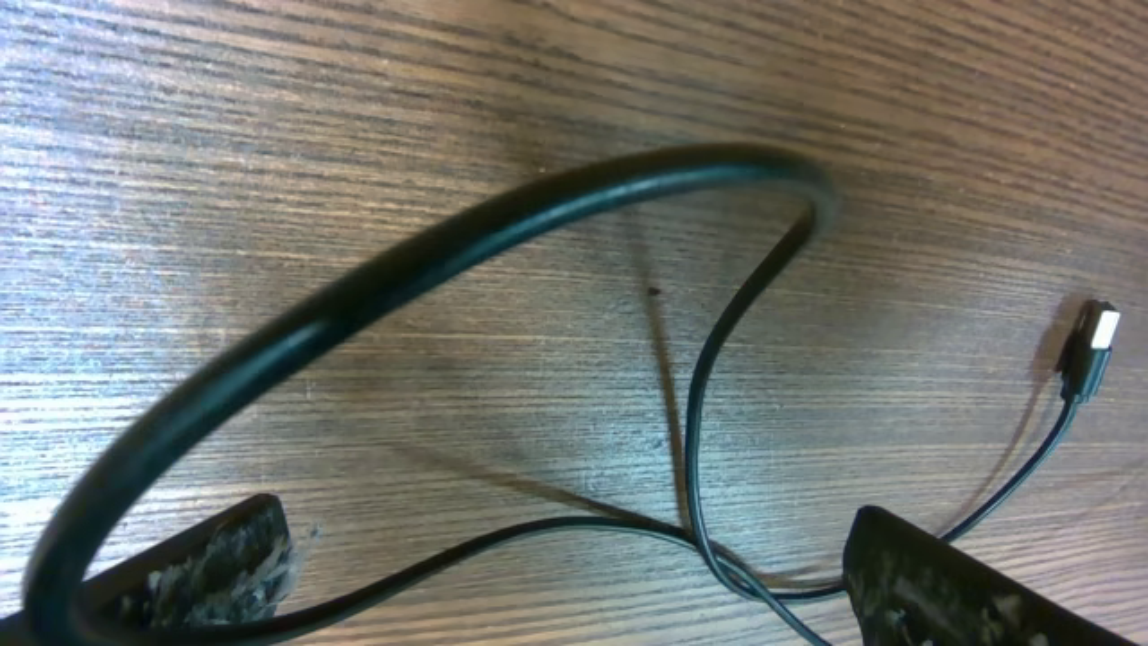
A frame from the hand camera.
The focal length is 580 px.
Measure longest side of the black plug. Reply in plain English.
The estimate for the length of the black plug is 0.04 meters.
